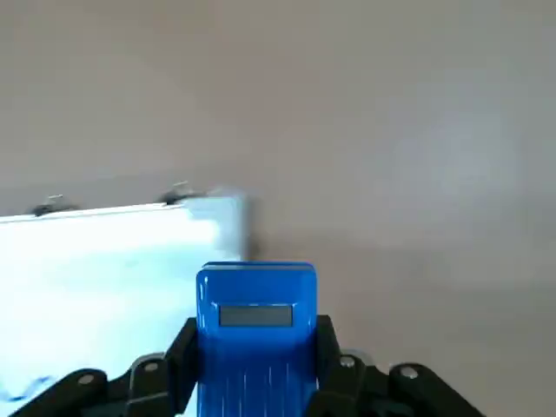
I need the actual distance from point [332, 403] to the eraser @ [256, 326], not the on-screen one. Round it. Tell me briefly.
approx 0.06 meters
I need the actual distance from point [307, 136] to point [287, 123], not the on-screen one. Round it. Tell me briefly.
approx 0.02 meters
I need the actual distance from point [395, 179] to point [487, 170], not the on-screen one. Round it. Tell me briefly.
approx 0.06 meters
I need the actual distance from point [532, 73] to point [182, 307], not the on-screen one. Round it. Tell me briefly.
approx 0.31 meters
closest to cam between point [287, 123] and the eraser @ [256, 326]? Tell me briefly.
The eraser @ [256, 326], it seems.
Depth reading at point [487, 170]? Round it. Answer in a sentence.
I'd estimate 0.24 meters.
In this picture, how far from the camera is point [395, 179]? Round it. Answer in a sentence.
It's 0.25 meters away.
